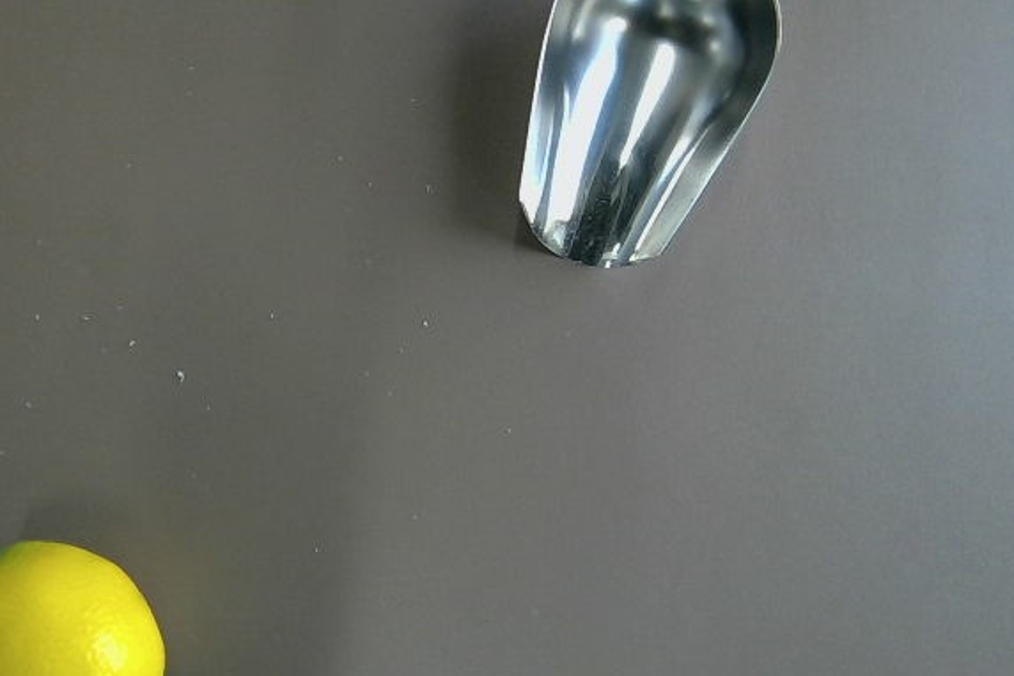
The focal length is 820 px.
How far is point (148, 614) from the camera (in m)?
0.339
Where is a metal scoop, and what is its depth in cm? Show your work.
Position in the image: (663, 31)
Opposite edges: (543, 45), (756, 98)
Size in pixels = √((756 − 543)² + (98 − 45)²) = 219 px
Actual size ≈ 9.5 cm
Depth = focal length × actual size / size in pixels = 820 × 9.5 / 219 = 35.6 cm
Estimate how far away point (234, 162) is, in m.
0.382
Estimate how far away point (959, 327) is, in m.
0.377
